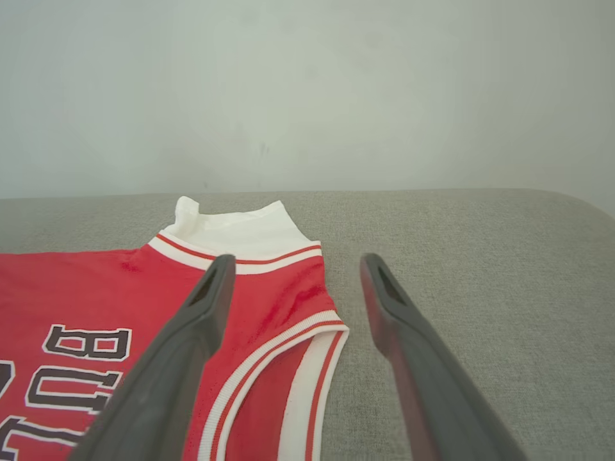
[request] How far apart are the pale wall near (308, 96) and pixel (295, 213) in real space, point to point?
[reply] Just about 23.2 cm.
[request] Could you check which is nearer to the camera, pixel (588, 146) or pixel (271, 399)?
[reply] Pixel (271, 399), by the look of it.
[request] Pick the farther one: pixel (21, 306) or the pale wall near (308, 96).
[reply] The pale wall near (308, 96), I'd say.
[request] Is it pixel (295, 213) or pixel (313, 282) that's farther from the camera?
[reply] The farther one is pixel (295, 213).
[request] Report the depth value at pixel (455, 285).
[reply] Approximately 24.3 cm.
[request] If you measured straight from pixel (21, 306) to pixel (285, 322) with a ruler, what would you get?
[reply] ~20.9 cm
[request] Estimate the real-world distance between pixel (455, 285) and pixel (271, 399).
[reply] Roughly 16.0 cm in a straight line.
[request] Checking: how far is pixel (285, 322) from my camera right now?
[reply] The camera is 21.1 cm from pixel (285, 322).
